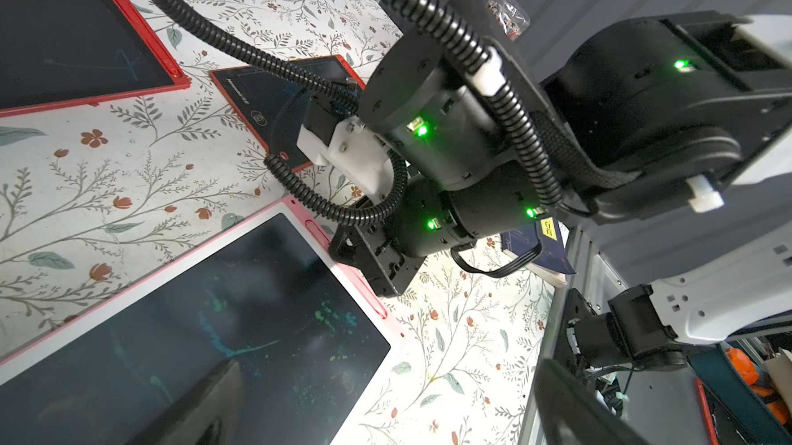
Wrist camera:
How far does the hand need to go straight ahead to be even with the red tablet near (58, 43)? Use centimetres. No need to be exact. About 23 cm, forward only.
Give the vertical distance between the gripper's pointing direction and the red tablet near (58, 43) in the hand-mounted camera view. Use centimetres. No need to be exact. It's 8 cm up.
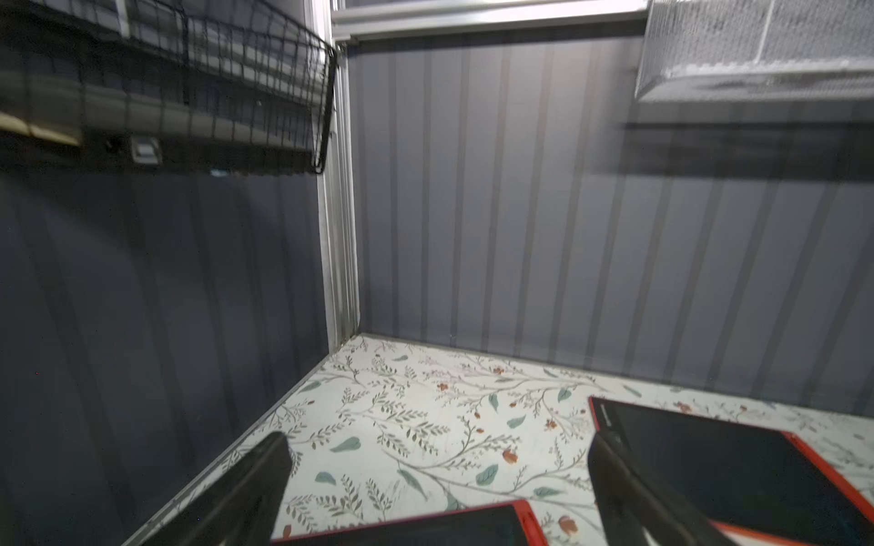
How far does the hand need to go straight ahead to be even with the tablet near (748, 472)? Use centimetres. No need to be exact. About 13 cm, forward only.
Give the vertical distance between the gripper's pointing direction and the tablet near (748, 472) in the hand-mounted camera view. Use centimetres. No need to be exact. It's 22 cm down.
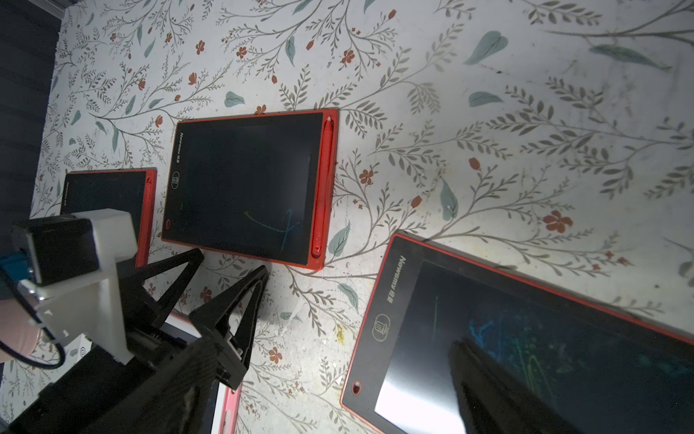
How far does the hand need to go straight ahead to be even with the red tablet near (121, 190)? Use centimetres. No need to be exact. About 25 cm, forward only.
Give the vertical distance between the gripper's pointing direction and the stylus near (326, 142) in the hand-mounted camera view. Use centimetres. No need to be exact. It's 4 cm up.
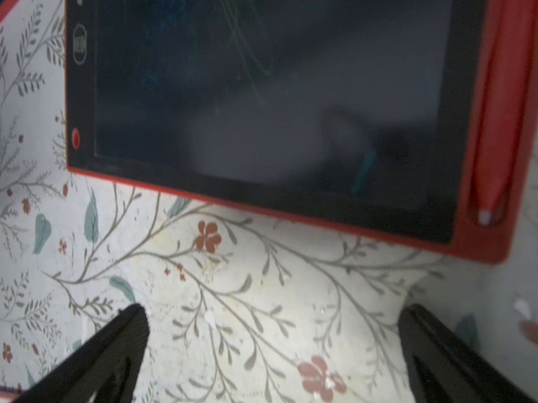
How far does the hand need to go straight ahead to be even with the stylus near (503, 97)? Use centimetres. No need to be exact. About 2 cm, forward only.
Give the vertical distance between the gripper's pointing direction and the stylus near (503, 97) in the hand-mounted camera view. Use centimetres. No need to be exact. It's 7 cm up.
